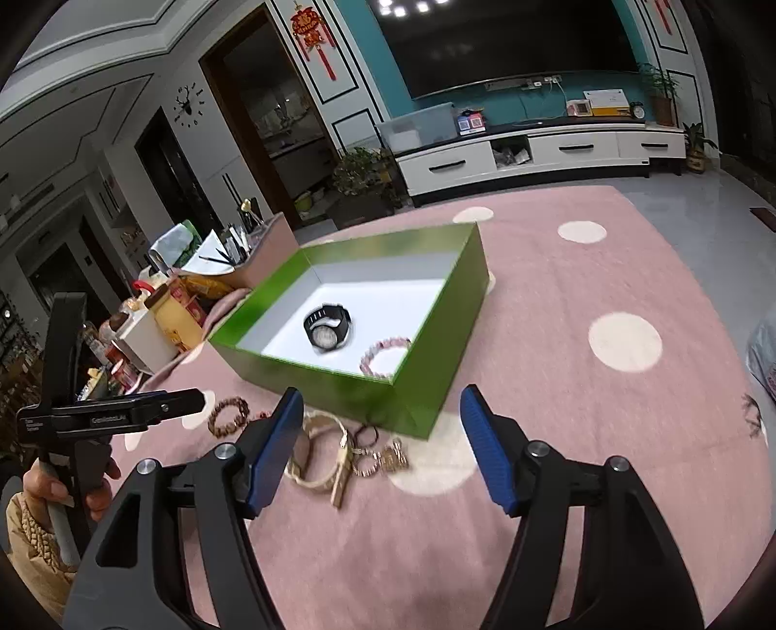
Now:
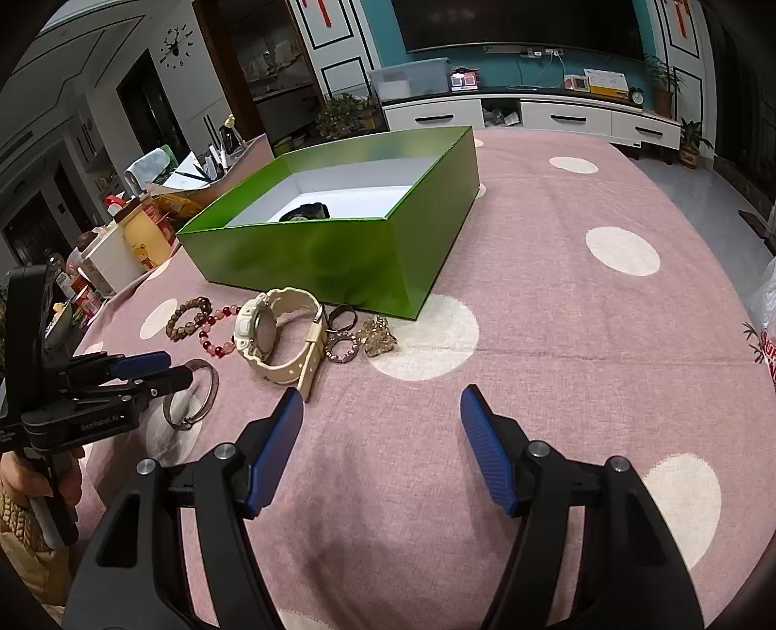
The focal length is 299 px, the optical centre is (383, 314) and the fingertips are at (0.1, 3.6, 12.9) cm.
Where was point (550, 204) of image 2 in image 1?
[556, 295]
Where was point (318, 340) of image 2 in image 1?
[345, 461]
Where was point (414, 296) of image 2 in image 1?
[426, 416]
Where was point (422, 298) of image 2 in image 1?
[433, 416]
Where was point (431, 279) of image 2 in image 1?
[441, 397]
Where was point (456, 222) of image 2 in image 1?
[466, 330]
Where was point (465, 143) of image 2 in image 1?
[472, 245]
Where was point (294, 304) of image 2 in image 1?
[323, 423]
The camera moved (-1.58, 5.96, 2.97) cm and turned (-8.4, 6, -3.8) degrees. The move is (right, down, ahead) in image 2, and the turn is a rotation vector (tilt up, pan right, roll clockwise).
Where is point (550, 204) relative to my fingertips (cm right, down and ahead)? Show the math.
Same point in image 1: (556, 295)
Lens distortion: too large to triangulate
Depth by eye ~ 24.9 cm
Right of the camera ~ 16.5 cm
Down from the camera ~ -10.9 cm
Offset = (right, down, depth) - fingertips = (16.5, -10.9, 24.9) - (0.1, 3.6, 12.9) = (16.4, -14.5, 12.0) cm
If I closed now, would that point be between the fingertips? no
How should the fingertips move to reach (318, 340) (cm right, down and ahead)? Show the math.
Same point in image 1: (345, 461)
Lens distortion: too large to triangulate
Depth by eye ~ 17.8 cm
Right of the camera = (x - centre x) * depth / focal length = (318 - 383) * 17.8 / 299 = -3.9 cm
Down from the camera = (y - centre y) * depth / focal length = (340 - 314) * 17.8 / 299 = 1.5 cm
Offset = (right, down, depth) - fingertips = (-3.9, 1.5, 17.8) - (0.1, 3.6, 12.9) = (-4.0, -2.1, 4.9) cm
If I closed now, would that point be between the fingertips? no
